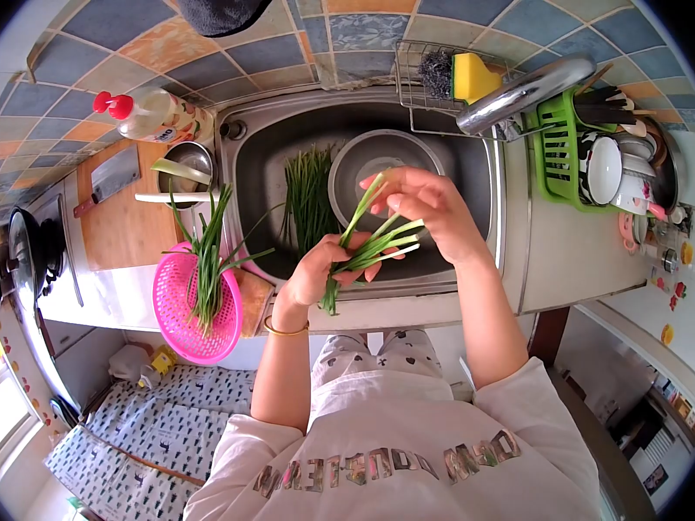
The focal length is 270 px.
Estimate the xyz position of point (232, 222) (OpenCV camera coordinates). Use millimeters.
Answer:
(-221, -74, 479)

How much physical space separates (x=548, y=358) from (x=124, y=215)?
92.19 inches

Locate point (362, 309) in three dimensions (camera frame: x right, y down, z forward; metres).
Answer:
(0.030, 0.100, 0.535)

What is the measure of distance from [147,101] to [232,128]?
0.559ft

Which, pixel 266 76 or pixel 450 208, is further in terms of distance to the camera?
pixel 266 76

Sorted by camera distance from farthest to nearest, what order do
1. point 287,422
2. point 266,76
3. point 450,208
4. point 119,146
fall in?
1. point 119,146
2. point 266,76
3. point 287,422
4. point 450,208

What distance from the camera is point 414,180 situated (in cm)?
25.8

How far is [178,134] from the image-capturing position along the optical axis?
34.8 cm

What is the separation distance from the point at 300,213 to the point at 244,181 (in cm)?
17.0

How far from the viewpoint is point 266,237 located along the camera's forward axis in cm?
64.8

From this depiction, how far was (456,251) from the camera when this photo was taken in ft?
0.83

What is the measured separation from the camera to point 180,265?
471 millimetres

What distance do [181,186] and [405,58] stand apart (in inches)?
17.78

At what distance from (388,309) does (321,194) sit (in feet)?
0.98

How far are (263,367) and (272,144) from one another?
1.628ft

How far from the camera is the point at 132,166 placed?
419 millimetres

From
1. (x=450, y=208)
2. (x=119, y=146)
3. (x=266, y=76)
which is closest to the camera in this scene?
(x=450, y=208)

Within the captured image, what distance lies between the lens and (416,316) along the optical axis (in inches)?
21.21

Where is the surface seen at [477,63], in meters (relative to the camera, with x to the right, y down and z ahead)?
(0.167, -0.250, 0.239)

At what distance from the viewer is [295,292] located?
30.1 centimetres

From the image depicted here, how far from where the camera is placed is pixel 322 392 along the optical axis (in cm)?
50.9

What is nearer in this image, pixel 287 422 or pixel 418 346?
pixel 287 422
